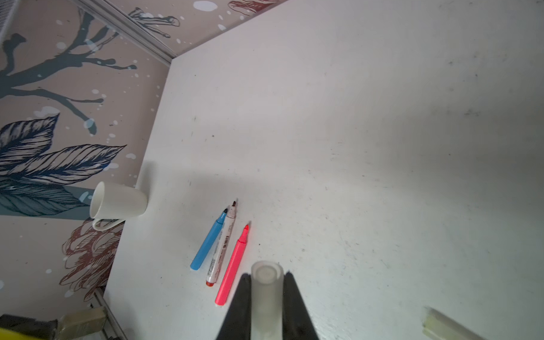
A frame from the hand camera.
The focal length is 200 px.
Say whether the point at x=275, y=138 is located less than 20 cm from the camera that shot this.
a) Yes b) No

b

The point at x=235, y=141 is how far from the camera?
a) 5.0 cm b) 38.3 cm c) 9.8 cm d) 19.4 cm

b

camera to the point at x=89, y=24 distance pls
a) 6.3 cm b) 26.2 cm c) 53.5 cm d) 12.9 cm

c

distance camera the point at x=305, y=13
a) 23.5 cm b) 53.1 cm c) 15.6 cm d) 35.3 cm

d

